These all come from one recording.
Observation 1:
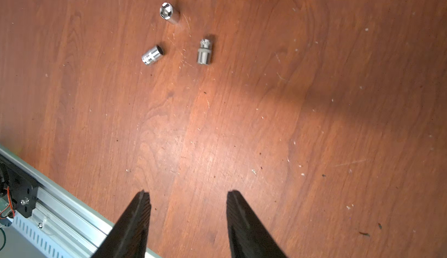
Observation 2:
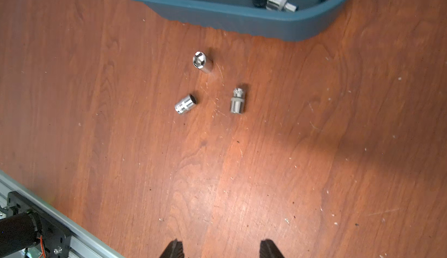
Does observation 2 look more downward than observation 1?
no
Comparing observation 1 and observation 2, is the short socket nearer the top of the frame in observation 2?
no
